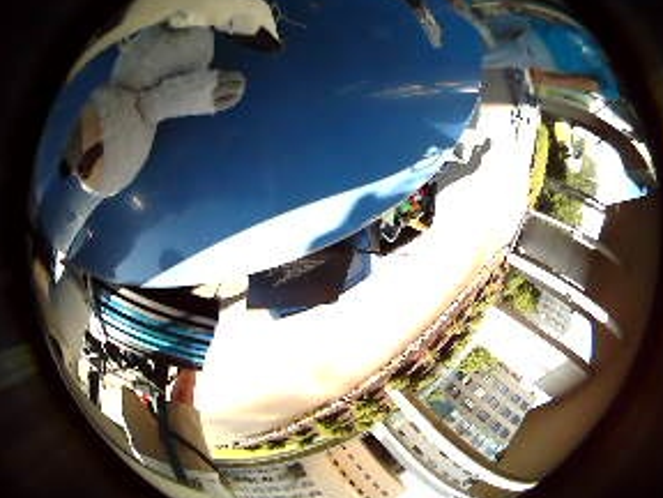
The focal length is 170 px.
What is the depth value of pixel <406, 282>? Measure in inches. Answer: Approx. 91.7 in.
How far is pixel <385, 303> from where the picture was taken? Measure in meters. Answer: Approx. 2.255 m.
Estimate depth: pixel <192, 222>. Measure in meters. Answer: Approx. 0.132 m.
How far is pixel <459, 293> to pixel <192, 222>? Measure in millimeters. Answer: Approx. 5435 mm.
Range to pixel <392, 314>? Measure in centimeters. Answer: Approx. 250.6 cm.
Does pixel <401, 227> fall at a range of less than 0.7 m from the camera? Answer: No.
